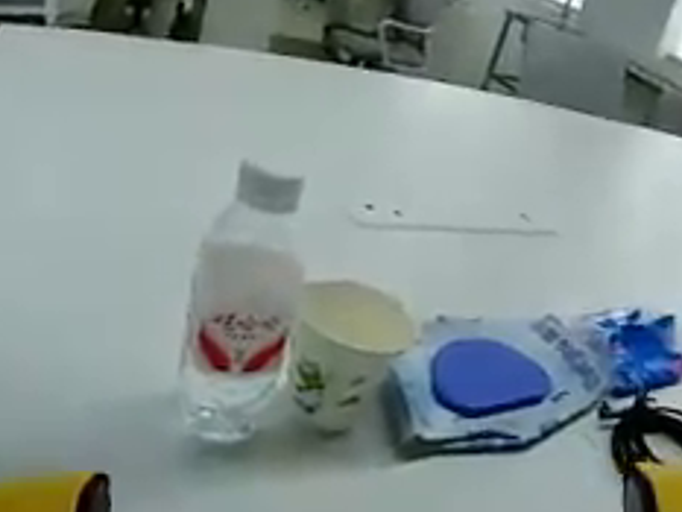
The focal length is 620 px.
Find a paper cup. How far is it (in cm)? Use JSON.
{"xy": [349, 349], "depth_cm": 34.1}
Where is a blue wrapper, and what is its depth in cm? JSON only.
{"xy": [642, 349], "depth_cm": 56.1}
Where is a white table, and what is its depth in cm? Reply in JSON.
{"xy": [294, 98], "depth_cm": 95.2}
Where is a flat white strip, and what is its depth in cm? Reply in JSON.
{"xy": [452, 217], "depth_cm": 73.2}
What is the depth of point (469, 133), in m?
1.066
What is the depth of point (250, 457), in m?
0.348
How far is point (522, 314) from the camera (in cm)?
58.3
